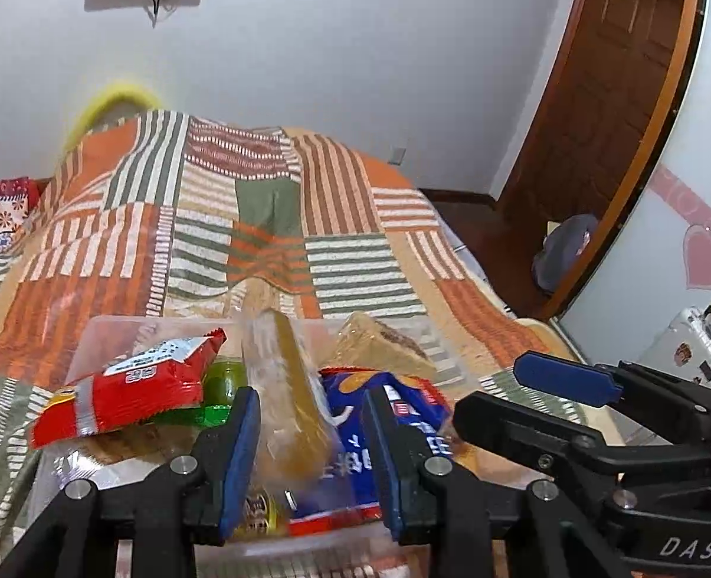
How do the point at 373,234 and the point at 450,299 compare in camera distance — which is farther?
the point at 373,234

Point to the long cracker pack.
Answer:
[290,396]

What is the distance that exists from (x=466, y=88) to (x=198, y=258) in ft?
5.889

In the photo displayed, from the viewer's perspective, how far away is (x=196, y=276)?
0.385 meters

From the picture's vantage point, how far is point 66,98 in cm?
85.0

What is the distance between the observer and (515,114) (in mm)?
1908

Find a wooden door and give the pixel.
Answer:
(609, 101)

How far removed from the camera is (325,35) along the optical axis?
118.7cm

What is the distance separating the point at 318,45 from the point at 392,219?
3.548ft

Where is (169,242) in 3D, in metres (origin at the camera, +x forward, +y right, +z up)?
(0.373, -0.210, 0.055)

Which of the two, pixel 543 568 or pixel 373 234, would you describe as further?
pixel 373 234

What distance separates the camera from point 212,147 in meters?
0.512

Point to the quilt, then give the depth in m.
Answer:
[255, 219], 0.474 m

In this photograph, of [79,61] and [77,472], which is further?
[79,61]

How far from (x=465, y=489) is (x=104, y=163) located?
0.605 metres

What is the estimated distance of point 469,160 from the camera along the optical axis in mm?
2042

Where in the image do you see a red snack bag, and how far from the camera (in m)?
[131, 390], 0.121 m

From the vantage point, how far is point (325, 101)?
1407mm

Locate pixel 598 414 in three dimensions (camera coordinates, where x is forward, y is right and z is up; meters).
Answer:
(0.311, 0.267, -0.129)

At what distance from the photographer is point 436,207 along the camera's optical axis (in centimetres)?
205.5

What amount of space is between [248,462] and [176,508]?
2.7cm
